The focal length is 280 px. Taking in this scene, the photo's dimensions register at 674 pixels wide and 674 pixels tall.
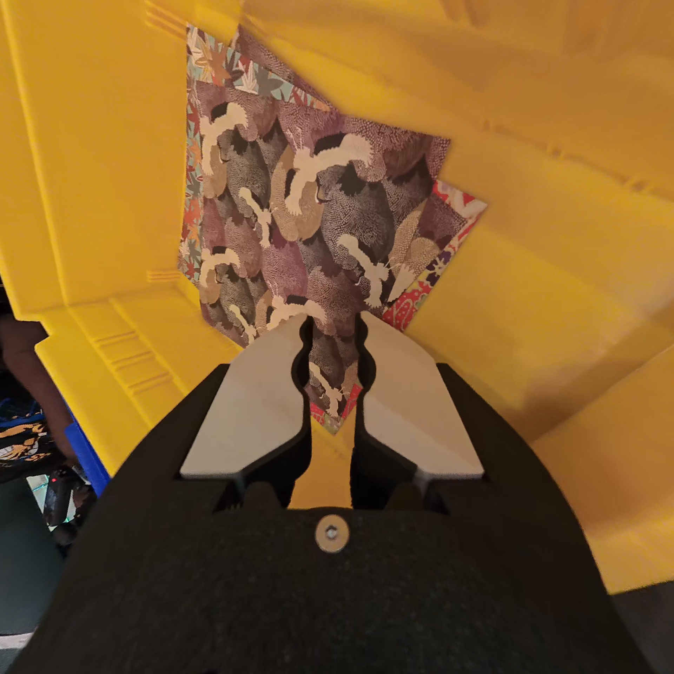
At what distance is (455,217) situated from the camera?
110 mm

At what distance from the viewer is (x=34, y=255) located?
0.176 m

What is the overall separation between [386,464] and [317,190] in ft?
0.422

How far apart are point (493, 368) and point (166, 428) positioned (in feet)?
0.390

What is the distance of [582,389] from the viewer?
10.2cm

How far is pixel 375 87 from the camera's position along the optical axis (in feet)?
0.369

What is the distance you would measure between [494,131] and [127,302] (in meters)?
0.260

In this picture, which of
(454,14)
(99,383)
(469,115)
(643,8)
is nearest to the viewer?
(643,8)

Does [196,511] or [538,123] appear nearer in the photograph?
[196,511]

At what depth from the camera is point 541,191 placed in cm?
9.4

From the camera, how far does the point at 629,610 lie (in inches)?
4.48

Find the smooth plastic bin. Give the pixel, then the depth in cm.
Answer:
[91, 164], 16.6 cm

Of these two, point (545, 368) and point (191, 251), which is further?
point (191, 251)

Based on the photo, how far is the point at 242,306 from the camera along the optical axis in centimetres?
20.5

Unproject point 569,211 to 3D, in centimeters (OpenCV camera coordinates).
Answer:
(7.5, -4.0, 9.1)

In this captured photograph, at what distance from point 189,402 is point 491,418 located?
8.2 cm

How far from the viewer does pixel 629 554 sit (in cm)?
6.7

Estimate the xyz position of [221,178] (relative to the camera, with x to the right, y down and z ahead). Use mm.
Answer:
(-74, -101, 180)
